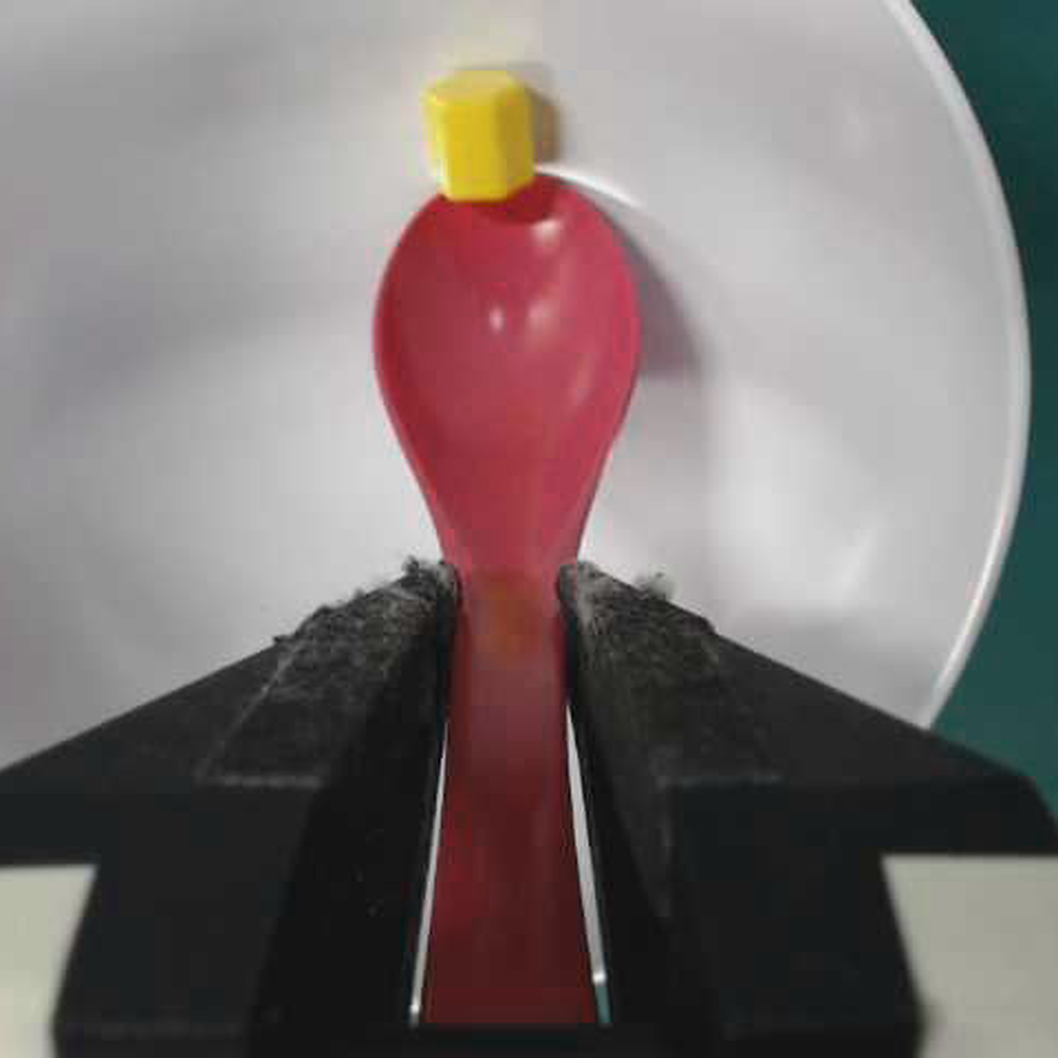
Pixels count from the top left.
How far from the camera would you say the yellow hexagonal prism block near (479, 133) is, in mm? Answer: 197 millimeters.
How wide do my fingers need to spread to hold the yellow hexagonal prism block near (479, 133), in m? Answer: 0.016 meters.
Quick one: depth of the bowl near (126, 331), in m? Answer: 0.220 meters.
